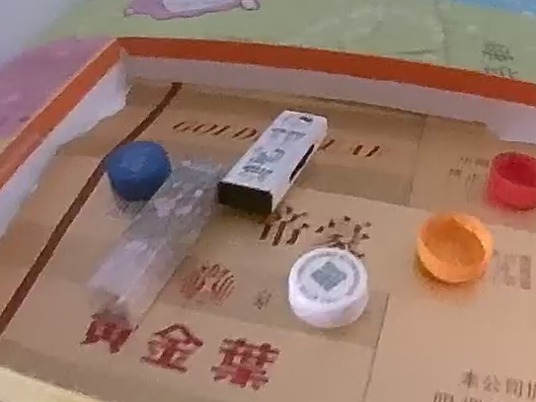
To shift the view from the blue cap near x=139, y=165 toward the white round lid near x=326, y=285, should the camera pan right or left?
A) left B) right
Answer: B)
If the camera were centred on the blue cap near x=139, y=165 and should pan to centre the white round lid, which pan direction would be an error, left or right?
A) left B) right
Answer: A)
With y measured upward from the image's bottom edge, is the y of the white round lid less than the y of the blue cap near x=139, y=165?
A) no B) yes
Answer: B)
